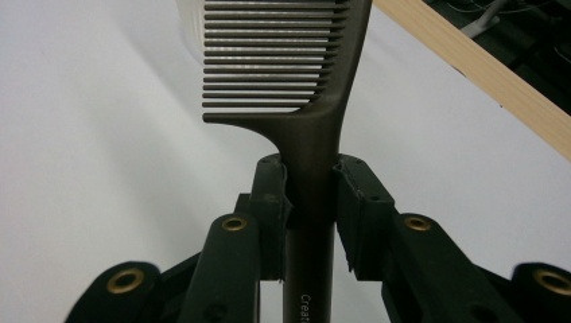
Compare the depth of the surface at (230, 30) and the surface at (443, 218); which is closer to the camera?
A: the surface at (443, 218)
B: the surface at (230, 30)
B
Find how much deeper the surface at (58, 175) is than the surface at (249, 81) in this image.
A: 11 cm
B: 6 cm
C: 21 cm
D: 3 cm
A
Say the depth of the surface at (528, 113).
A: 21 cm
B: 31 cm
B
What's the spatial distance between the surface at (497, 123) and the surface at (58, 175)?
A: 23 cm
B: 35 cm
B
